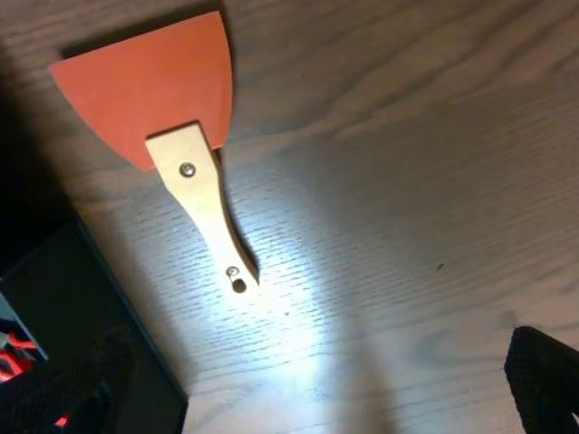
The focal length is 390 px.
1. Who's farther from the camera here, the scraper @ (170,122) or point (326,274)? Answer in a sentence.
Point (326,274) is the more distant one.
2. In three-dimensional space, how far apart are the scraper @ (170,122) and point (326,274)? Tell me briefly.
Somewhere around 5.9 inches.
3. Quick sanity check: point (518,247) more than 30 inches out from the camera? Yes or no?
no
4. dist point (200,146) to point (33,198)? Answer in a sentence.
That's roughly 4.7 inches.
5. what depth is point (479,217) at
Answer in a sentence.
It's about 10.9 inches away.
